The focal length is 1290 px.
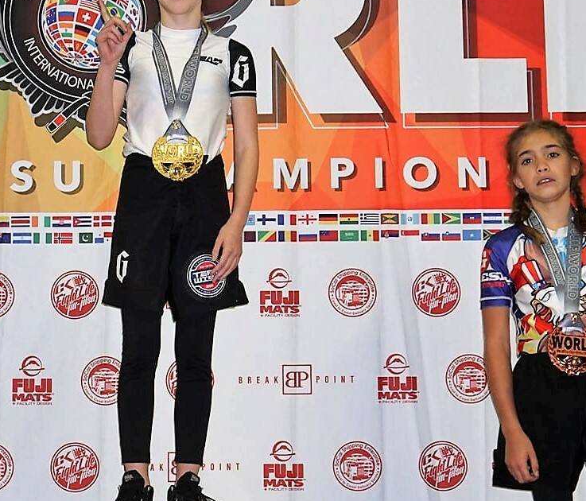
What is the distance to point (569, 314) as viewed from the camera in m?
3.13

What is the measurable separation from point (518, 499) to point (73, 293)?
1.42 metres

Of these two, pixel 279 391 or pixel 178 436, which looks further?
pixel 279 391

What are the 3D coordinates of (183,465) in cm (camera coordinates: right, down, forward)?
(-25, 49, 294)

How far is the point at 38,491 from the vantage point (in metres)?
3.67

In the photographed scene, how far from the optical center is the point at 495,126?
389 centimetres

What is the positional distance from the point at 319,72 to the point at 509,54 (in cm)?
58

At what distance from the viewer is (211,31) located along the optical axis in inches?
151

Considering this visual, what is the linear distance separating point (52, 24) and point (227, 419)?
129 cm

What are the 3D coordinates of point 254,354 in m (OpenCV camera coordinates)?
(-0.11, 0.30, 3.77)

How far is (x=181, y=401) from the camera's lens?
9.83 feet

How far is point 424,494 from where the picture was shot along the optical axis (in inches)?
147

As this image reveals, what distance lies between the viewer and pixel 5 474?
144 inches

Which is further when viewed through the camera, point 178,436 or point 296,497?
point 296,497

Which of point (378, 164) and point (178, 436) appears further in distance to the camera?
point (378, 164)

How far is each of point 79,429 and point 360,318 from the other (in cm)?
88

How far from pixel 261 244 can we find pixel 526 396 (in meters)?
1.00

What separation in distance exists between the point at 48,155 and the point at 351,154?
90 cm

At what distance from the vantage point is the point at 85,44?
384cm

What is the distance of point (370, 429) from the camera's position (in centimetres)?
375

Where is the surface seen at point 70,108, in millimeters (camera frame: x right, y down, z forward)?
(-666, -425, 3811)
